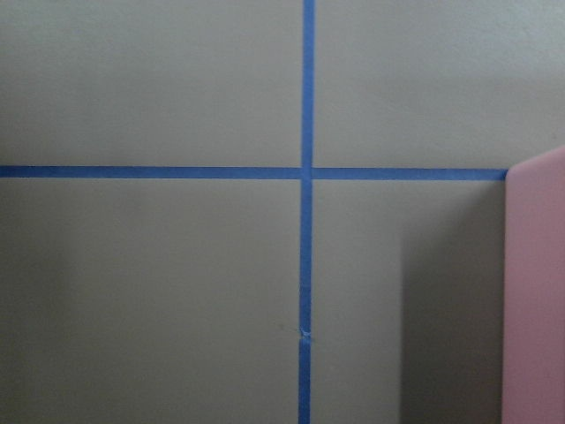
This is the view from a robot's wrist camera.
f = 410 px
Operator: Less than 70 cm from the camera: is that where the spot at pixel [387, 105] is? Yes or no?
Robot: yes
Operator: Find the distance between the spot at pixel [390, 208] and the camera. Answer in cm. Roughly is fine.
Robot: 34 cm
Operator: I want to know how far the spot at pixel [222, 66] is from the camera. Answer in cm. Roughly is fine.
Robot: 34 cm
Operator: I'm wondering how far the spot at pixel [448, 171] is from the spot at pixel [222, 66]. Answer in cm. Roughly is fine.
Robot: 21 cm
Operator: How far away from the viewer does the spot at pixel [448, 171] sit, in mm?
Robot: 339 mm
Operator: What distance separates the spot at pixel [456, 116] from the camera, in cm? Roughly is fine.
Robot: 34 cm
